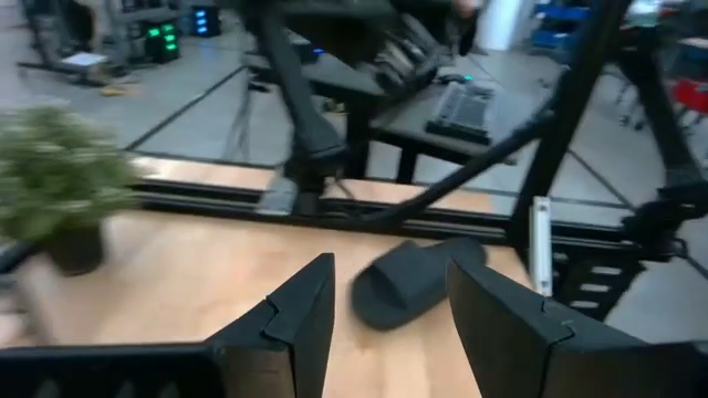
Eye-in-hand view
point [300, 212] depth:
60.6 cm
Euclidean point [149, 152]–point [300, 212]:
239.0 cm
point [521, 327] z distance from camera:
6.6 cm
point [149, 152] observed depth:
252.5 cm
real distance point [294, 171] to point [521, 327]:
53.7 cm
point [268, 341] z-depth:
5.8 cm
point [301, 311] camera depth:
6.8 cm
true distance point [301, 311] to point [268, 341]:
1.2 cm
